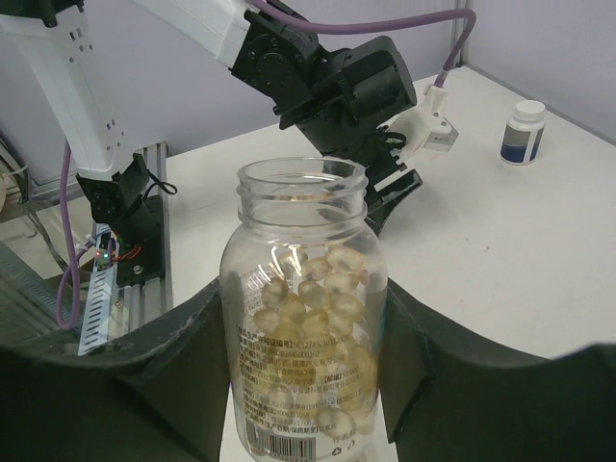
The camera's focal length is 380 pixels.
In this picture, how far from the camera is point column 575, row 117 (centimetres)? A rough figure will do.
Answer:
About 65 centimetres from the camera.
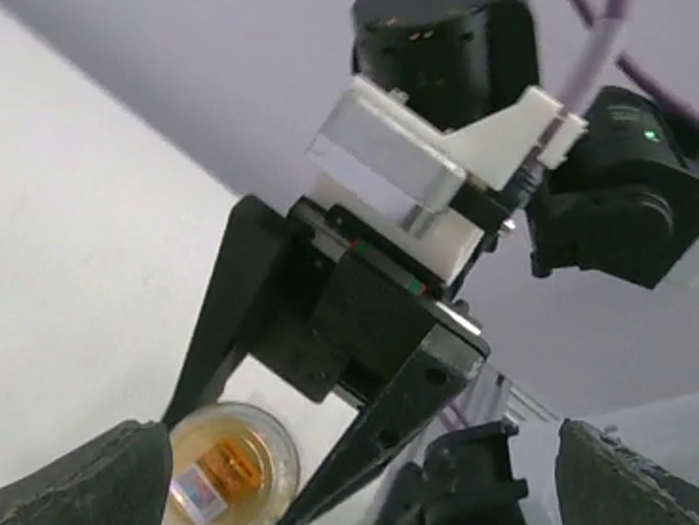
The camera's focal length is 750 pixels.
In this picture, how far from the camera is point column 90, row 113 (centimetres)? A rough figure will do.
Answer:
About 73 centimetres from the camera.
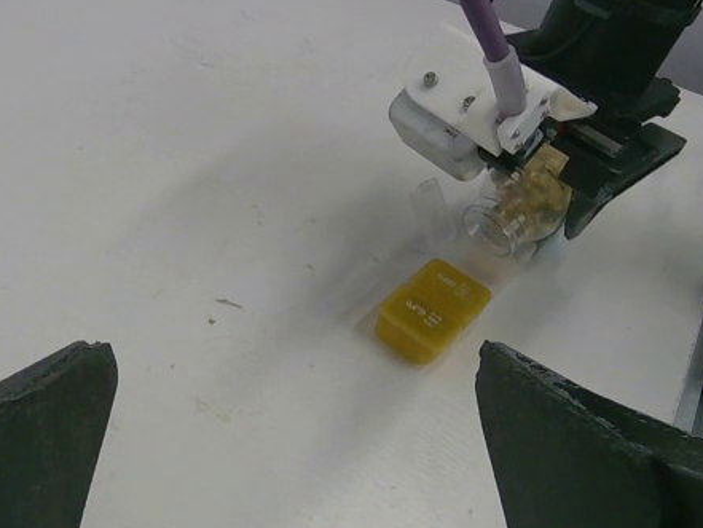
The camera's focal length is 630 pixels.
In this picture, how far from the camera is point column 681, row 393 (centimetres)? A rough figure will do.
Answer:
About 36 centimetres from the camera.
